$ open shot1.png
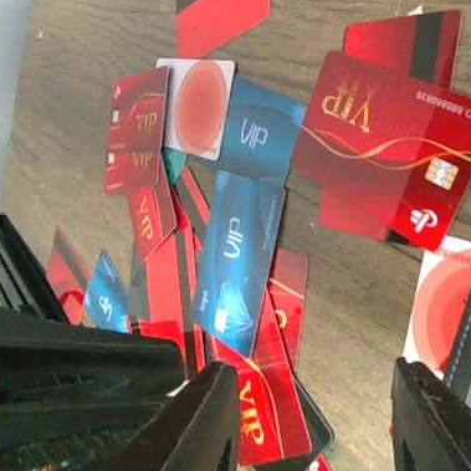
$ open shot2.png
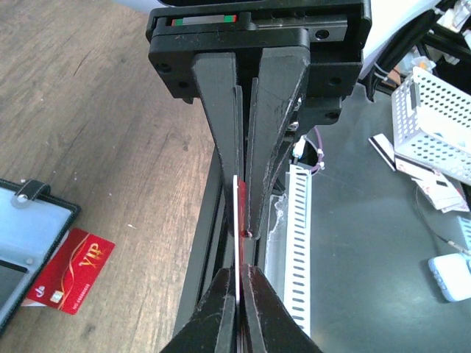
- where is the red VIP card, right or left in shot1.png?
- Right
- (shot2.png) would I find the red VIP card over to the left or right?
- Left
